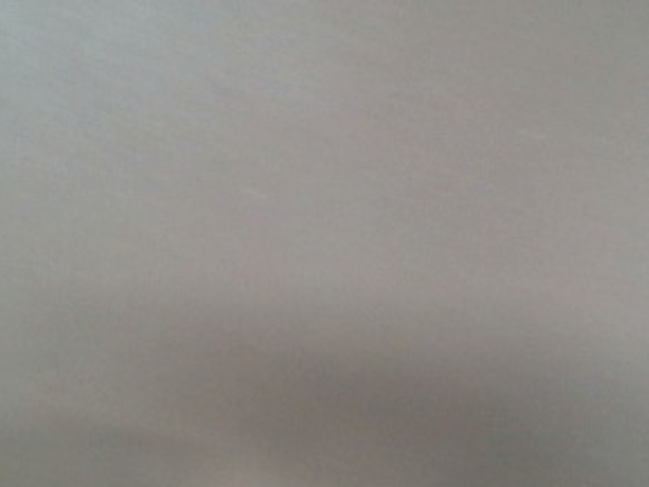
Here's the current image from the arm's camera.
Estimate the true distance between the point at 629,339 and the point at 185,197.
4.5 in
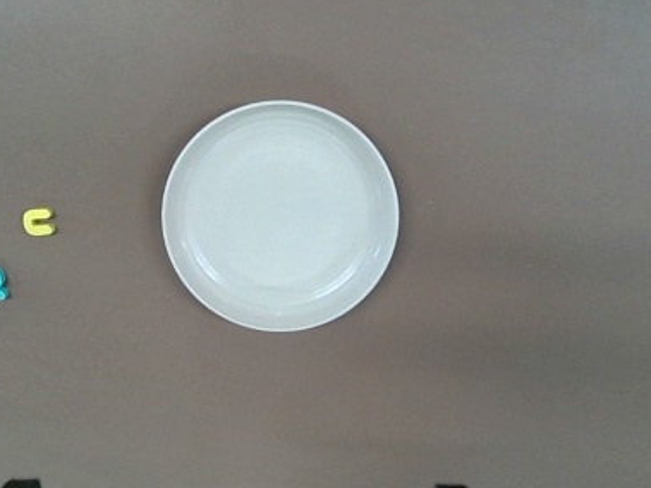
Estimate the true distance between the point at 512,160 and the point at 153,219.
12.3 in
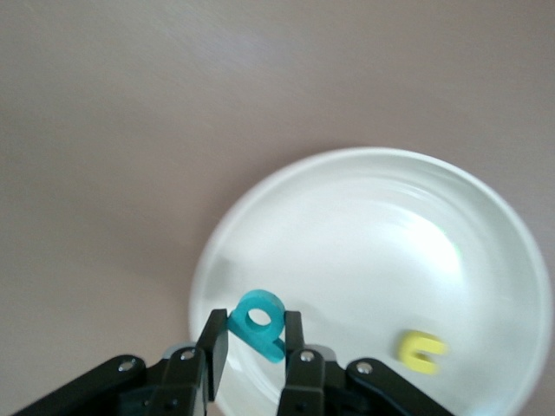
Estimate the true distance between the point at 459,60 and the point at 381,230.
4.3 in
